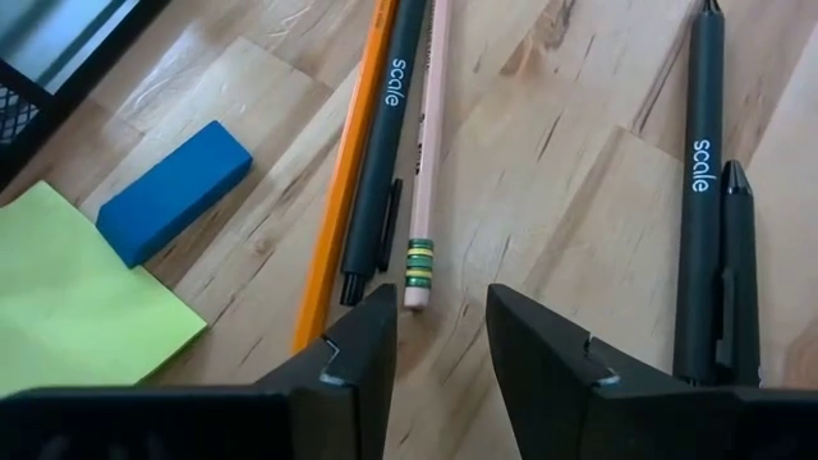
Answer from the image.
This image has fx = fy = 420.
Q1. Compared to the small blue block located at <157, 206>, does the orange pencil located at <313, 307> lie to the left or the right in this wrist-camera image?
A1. right

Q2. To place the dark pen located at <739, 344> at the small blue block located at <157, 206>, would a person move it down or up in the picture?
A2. up

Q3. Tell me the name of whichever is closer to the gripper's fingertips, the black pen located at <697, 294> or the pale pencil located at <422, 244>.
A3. pale pencil

